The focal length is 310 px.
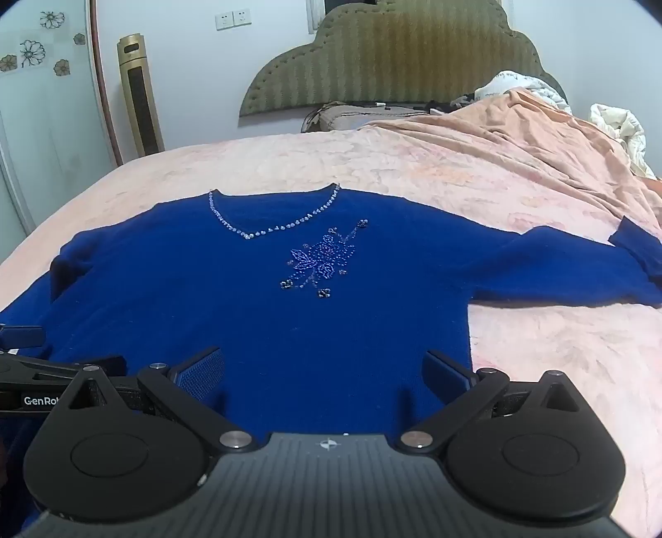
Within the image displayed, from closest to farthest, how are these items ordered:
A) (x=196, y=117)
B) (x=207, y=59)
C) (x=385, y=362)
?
(x=385, y=362) → (x=207, y=59) → (x=196, y=117)

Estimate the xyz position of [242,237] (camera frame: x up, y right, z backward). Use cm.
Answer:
(4.5, -9.4, -33.4)

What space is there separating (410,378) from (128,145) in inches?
70.63

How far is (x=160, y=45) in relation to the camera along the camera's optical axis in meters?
1.04

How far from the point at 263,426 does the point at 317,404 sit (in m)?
0.04

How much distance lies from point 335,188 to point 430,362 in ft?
1.06

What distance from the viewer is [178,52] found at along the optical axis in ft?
3.59

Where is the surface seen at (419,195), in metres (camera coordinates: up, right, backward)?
(0.109, 0.122, -0.389)

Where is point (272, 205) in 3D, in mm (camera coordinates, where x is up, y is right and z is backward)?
(95, -72, -395)

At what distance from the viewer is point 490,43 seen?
46.46 inches

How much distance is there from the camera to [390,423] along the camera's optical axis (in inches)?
6.35

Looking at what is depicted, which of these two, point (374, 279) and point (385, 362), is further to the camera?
point (374, 279)

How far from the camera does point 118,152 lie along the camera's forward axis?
1.32 meters

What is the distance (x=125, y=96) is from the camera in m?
0.98

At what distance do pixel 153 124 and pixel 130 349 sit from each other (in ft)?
4.37

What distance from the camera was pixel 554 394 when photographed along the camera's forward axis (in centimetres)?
7.3

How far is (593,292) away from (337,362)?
249 millimetres

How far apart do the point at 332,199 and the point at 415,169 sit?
0.18m

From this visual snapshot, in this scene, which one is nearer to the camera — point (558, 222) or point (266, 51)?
point (558, 222)

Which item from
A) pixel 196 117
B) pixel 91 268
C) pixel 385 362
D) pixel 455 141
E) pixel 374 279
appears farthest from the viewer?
pixel 196 117

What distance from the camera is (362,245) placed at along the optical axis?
1.012ft

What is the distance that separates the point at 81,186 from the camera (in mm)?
1043

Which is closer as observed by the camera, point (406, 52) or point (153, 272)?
point (153, 272)
